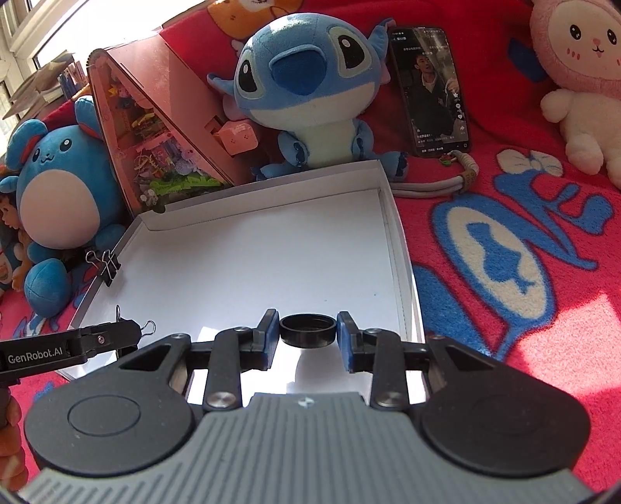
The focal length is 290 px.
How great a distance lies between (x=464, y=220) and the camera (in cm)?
21.7

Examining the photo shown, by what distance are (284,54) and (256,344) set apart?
0.702 ft

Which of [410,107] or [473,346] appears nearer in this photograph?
[473,346]

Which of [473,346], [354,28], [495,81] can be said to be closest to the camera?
[473,346]

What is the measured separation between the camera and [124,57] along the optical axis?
0.20m

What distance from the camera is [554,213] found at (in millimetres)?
189

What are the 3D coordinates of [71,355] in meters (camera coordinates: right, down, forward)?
(-0.125, 0.058, 0.108)

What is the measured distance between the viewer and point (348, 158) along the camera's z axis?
0.27 meters

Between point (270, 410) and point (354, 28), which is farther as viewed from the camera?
point (354, 28)

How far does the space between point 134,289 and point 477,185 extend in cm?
36.4

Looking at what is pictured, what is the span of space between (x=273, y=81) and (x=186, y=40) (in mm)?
187

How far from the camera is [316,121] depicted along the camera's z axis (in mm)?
247

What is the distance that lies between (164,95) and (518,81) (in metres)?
0.42

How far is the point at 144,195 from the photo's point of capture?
1.050ft

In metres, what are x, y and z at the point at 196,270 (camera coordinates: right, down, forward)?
(-0.105, 0.023, 0.261)

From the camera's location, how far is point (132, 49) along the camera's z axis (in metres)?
0.21

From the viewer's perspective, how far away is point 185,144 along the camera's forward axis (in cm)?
26.3

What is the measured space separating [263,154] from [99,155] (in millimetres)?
222

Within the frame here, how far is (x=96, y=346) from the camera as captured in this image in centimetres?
12.3

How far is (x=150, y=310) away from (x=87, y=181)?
20.0 centimetres

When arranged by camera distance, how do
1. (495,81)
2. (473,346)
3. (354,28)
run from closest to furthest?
(473,346) → (354,28) → (495,81)

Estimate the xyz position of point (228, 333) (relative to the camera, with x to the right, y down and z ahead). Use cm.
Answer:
(-2.6, 2.9, 9.2)

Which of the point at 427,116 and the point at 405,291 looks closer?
the point at 405,291
